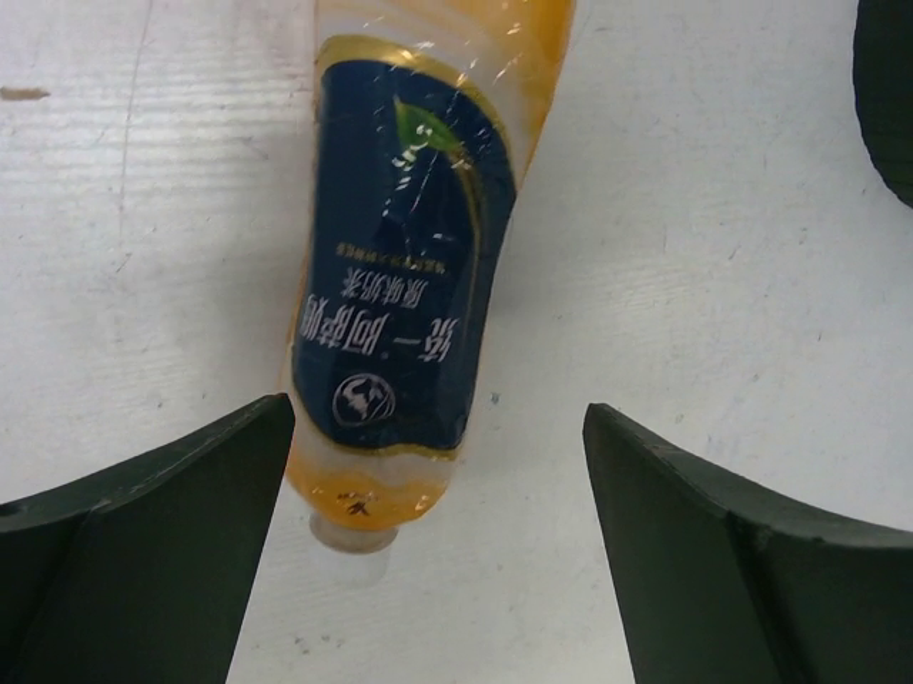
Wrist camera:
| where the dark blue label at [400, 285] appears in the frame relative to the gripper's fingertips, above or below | Above. |
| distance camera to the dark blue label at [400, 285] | 15.0 centimeters. |
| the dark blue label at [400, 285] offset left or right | Left 1.0 centimeters. |
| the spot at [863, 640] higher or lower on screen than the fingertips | Lower. |
